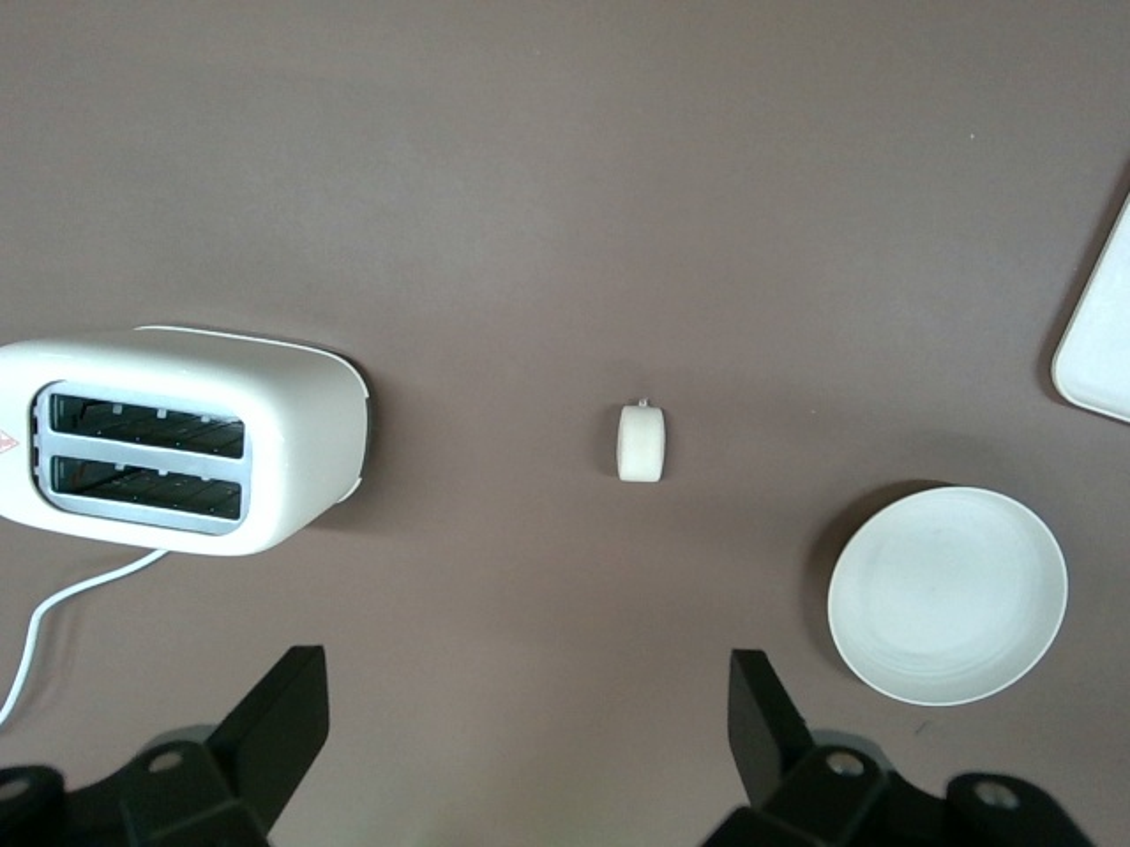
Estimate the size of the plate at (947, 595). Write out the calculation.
Real span ≈ 19.8 cm
Edges: (828, 596), (1065, 596)
Apparent span = 1065 - 828 = 237 px
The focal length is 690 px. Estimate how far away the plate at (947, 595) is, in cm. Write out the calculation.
Depth = focal length × real span / apparent span = 690 × 19.8 / 237 = 57.6 cm
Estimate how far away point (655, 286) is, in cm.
56.1
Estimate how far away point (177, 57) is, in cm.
54.0
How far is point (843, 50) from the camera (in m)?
0.521
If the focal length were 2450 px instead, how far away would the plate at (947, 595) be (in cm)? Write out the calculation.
Depth = focal length × real span / apparent span = 2450 × 19.8 / 237 = 204.7 cm
